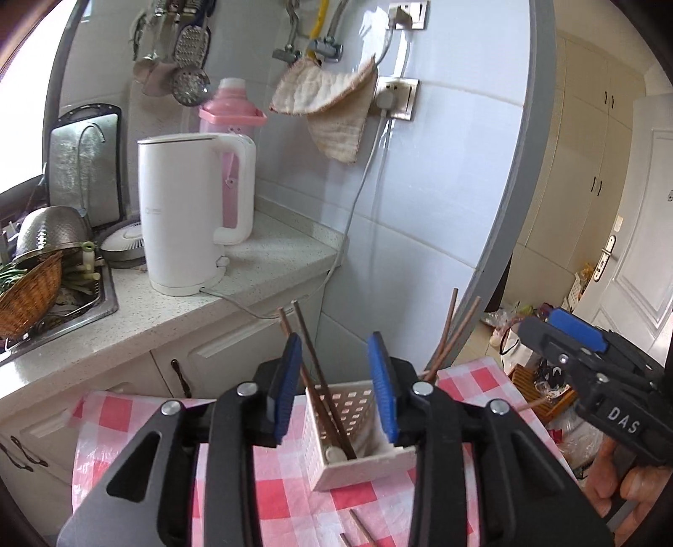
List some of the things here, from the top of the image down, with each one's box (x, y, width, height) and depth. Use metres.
- beige cloth: [270, 58, 108, 106], 0.416 m
- wall socket: [369, 77, 51, 44], 0.379 m
- pink plastic bottle: [199, 78, 68, 150], 0.415 m
- white electric kettle: [138, 133, 118, 163], 0.289 m
- brown wooden chopstick: [425, 296, 56, 87], 0.258 m
- brown wooden chopstick: [292, 300, 65, 160], 0.229 m
- brown wooden chopstick: [277, 308, 67, 141], 0.218 m
- white plastic basket: [302, 381, 114, 110], 0.259 m

